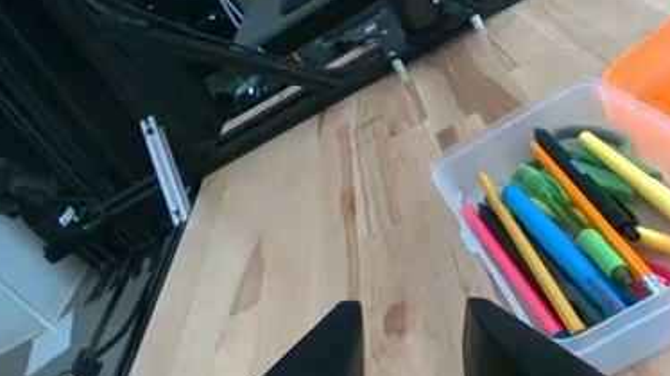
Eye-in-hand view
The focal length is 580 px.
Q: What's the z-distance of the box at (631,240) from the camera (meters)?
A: 0.298 metres
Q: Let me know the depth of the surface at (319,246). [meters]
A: 0.497 metres
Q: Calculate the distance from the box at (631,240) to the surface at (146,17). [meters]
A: 0.662 metres
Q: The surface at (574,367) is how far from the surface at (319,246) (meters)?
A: 0.428 metres
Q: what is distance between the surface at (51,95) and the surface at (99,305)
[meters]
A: 1.102 metres
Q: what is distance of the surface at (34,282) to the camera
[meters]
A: 3.203 metres
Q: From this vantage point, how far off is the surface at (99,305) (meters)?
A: 3.108 metres
